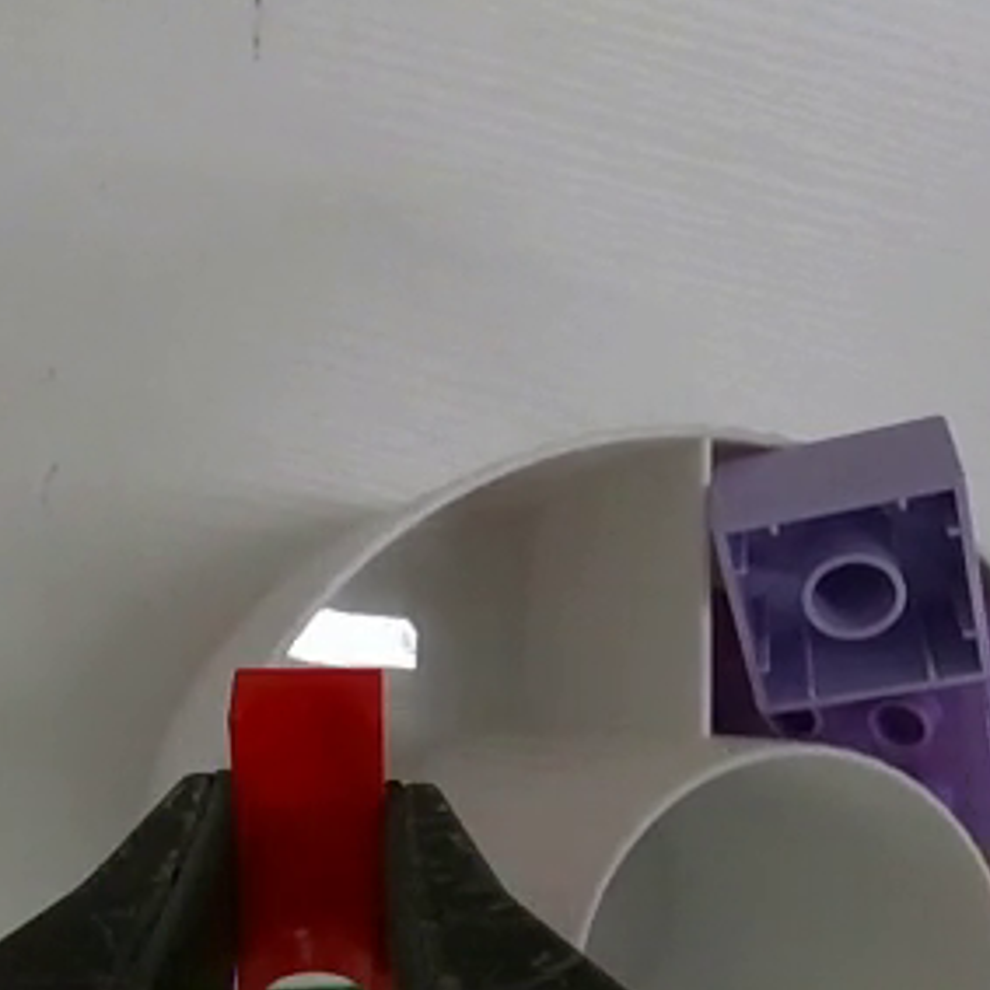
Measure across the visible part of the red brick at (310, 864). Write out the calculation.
Physical span ≈ 3.0 cm
Edges: (305, 665), (314, 973)
Span in pixels = √((314 − 305)² + (973 − 665)²) = 308 px
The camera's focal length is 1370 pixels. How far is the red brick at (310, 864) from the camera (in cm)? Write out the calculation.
Depth = focal length × physical span / span in pixels = 1370 × 3.0 / 308 = 13.3 cm
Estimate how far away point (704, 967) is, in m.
0.213
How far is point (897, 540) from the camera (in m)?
0.181
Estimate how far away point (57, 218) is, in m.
0.261
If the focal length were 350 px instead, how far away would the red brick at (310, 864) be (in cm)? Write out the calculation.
Depth = focal length × physical span / span in pixels = 350 × 3.0 / 308 = 3.4 cm
